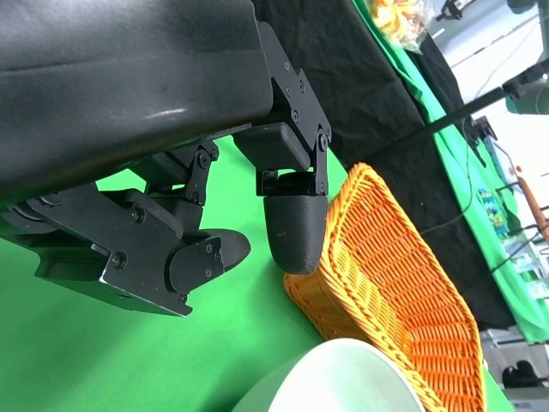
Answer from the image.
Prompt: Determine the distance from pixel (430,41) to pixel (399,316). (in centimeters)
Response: 91.1 cm

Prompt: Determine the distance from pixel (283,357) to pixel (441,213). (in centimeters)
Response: 63.2 cm

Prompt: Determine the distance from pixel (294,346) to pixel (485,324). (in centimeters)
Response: 83.3 cm

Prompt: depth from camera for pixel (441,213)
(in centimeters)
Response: The depth is 78.8 cm.

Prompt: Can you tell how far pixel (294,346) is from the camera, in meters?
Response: Looks like 0.307 m.

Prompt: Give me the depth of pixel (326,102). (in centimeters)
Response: I'd say 75.7 cm.

